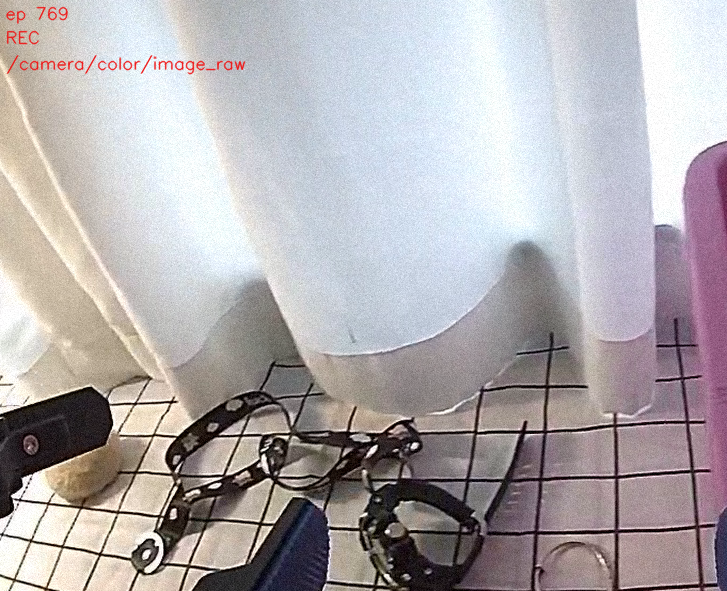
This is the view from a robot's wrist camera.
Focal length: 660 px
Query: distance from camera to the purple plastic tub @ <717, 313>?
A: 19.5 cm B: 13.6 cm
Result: A
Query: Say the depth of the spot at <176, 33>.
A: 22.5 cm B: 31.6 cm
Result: B
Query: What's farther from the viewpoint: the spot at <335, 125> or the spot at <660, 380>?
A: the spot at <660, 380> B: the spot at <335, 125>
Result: A
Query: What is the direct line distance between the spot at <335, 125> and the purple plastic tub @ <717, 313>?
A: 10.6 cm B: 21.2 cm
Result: B
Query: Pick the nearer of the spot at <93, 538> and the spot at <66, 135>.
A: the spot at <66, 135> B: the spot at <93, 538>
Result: A
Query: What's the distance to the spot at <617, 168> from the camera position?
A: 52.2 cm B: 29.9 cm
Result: B
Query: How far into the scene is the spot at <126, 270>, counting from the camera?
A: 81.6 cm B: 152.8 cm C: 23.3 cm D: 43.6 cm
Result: D
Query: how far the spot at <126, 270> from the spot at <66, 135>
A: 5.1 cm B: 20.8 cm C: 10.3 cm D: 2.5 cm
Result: C
